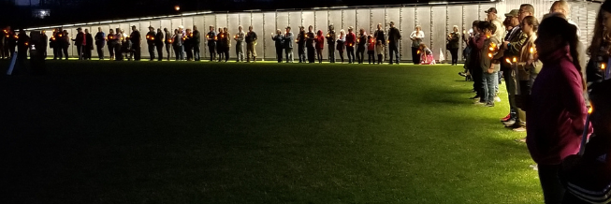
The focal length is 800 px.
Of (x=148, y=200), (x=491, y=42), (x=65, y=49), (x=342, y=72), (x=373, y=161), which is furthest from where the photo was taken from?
(x=65, y=49)

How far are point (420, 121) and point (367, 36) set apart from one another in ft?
82.6

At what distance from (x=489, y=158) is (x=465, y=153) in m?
0.44

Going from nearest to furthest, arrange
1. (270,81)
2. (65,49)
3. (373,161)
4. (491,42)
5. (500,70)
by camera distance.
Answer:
(373,161) < (491,42) < (500,70) < (270,81) < (65,49)

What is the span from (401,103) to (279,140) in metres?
5.93

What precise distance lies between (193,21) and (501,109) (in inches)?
1319

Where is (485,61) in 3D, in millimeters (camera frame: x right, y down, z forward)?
(3431, -781, 15128)

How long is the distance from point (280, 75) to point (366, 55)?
14.1 meters

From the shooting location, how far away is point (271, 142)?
11651 millimetres

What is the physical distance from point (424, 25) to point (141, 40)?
21.4 metres

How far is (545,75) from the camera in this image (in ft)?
15.4

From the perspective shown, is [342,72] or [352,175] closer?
[352,175]

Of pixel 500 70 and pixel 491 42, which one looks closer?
pixel 491 42

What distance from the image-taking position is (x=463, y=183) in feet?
27.3

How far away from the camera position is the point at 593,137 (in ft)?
11.4

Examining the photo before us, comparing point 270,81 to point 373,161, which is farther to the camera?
point 270,81

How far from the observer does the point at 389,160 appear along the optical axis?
32.4ft

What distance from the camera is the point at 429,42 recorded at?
36.3 meters

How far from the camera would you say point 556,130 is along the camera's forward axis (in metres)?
4.70

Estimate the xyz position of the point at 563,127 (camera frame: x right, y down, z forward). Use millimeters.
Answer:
(1545, 154, 4687)

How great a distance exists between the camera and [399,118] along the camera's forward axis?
14345mm

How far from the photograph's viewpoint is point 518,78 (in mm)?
11151

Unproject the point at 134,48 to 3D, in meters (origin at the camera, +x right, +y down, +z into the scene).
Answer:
(-9.41, -2.98, 46.05)
